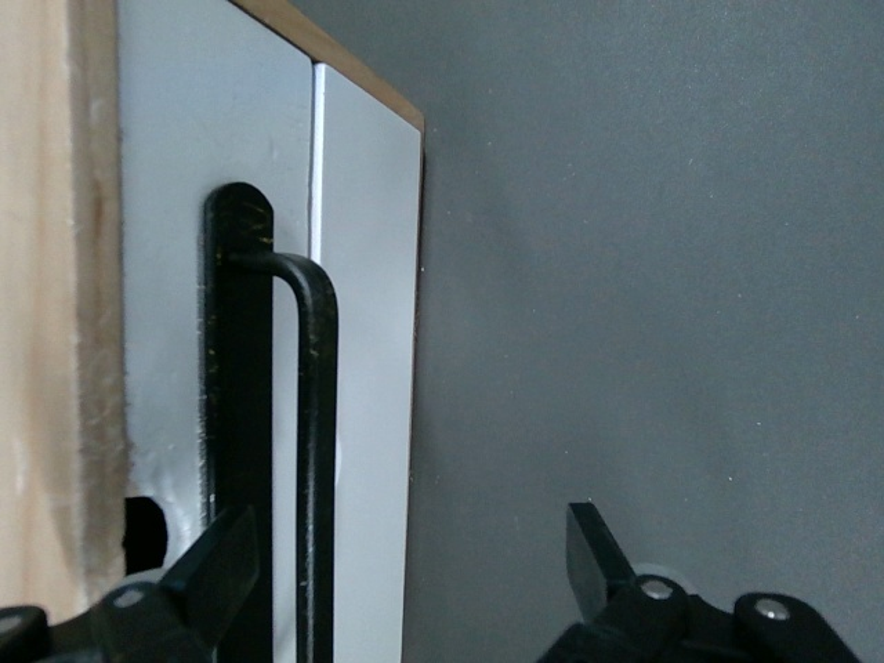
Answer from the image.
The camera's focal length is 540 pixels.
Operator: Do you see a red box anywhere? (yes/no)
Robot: No
